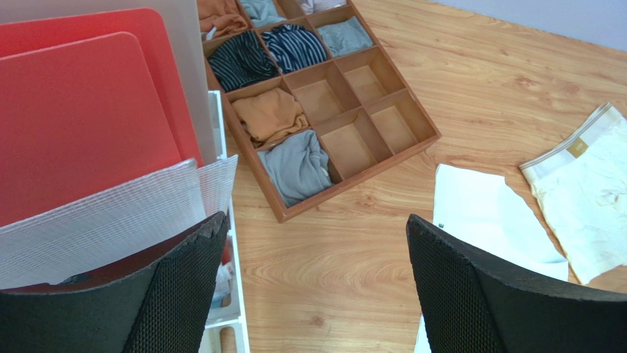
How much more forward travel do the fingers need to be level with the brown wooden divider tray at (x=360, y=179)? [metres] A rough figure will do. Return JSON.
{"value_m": 0.19}
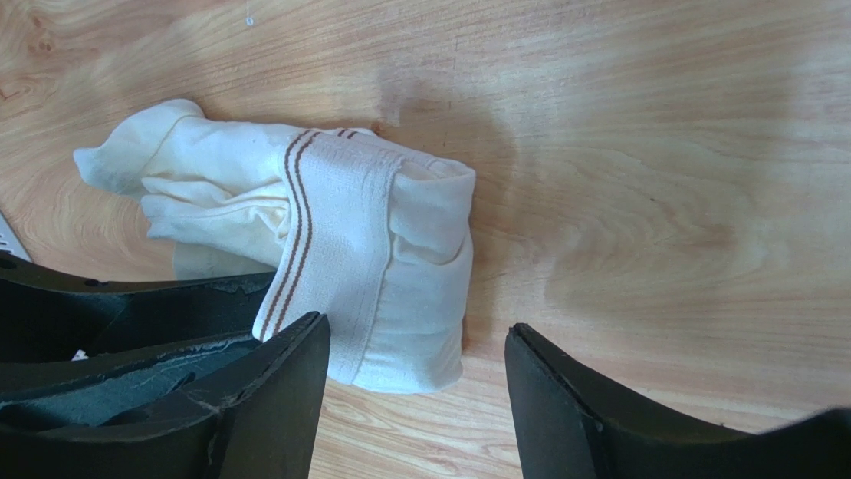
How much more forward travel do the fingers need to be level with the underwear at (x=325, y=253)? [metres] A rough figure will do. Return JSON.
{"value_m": 0.02}
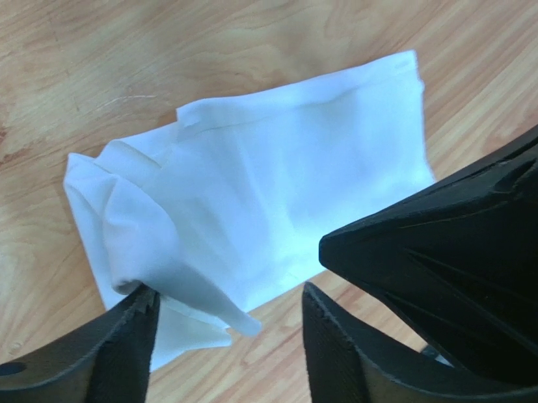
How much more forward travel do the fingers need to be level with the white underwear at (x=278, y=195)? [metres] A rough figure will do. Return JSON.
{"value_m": 0.05}
